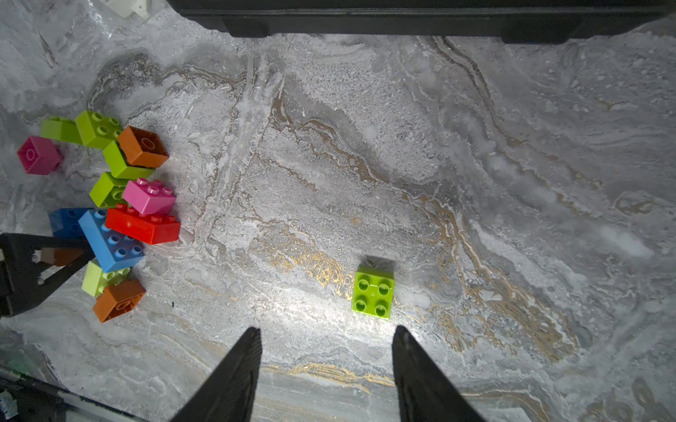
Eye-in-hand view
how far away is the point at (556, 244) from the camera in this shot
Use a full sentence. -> The point at (556, 244) sits 17.9 centimeters from the camera.
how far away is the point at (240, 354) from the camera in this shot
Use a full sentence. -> The point at (240, 354) sits 7.8 centimeters from the camera.
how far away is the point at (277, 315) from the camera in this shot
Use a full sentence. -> The point at (277, 315) sits 23.4 centimeters from the camera.
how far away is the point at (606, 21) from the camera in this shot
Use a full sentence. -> The point at (606, 21) sits 14.8 centimeters from the camera.
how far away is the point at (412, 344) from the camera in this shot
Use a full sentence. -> The point at (412, 344) sits 8.0 centimeters from the camera.
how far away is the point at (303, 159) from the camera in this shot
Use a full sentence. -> The point at (303, 159) sits 22.6 centimeters from the camera.
